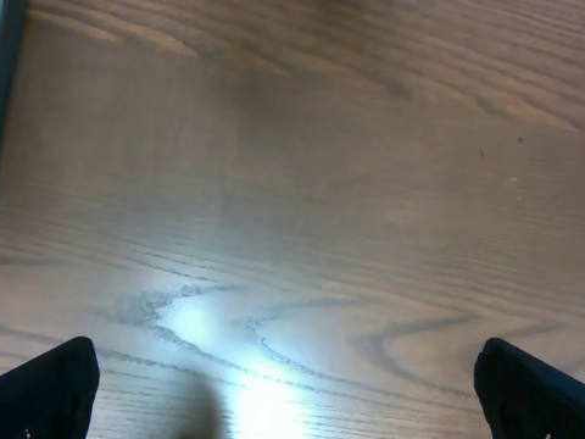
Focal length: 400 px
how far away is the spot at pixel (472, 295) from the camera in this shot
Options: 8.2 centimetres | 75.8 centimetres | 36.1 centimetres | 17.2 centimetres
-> 36.1 centimetres
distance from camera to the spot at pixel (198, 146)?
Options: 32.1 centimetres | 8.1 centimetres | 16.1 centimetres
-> 32.1 centimetres
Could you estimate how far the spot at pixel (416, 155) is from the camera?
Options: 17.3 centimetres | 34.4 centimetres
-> 34.4 centimetres
